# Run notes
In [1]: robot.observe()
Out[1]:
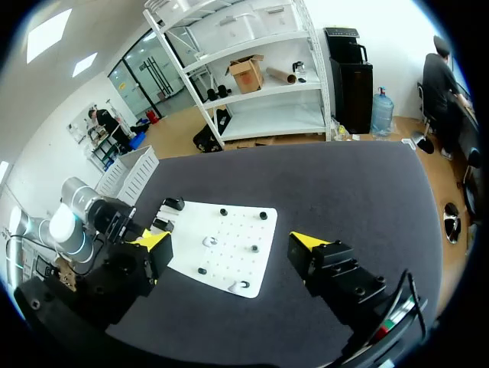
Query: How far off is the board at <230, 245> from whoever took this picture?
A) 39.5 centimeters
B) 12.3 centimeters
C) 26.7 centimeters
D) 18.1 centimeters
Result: C)
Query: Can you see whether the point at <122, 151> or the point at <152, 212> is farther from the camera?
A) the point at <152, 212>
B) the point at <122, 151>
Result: B)
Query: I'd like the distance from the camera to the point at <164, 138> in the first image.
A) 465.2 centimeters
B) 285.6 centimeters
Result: B)
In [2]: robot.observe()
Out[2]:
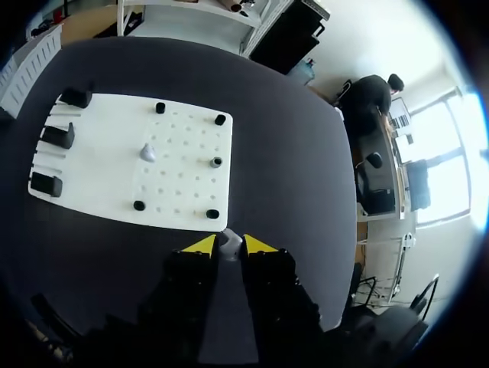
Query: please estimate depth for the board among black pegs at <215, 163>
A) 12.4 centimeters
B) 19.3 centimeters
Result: B)
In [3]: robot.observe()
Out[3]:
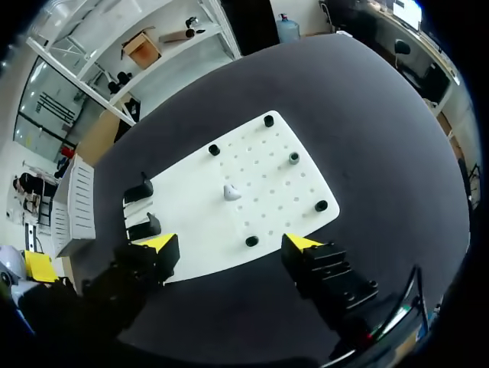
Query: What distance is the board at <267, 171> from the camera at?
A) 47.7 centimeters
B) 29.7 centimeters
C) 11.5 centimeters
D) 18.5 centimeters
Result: D)
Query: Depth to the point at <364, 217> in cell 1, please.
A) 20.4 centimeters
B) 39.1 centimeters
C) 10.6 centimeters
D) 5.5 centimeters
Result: A)
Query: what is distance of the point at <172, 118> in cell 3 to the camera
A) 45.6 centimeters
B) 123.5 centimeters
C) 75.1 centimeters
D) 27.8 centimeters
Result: D)
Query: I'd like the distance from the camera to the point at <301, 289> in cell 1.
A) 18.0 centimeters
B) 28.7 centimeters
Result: A)
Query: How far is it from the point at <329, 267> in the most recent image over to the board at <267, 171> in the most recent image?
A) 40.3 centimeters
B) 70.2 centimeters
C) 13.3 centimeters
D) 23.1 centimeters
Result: C)
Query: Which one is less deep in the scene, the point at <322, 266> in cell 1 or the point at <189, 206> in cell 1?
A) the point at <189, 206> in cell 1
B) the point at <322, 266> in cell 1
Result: B)
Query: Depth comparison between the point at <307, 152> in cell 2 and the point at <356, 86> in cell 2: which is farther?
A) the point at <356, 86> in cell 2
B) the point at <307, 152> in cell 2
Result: A)
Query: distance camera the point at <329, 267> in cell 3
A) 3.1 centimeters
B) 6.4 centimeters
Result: B)
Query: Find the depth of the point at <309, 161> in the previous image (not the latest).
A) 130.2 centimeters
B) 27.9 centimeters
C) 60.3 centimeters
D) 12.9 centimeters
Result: B)
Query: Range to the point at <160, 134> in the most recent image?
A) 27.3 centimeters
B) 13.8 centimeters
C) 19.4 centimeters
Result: A)
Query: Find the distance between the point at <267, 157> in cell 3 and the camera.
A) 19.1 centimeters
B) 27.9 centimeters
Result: A)
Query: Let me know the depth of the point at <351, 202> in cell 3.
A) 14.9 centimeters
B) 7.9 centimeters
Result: A)
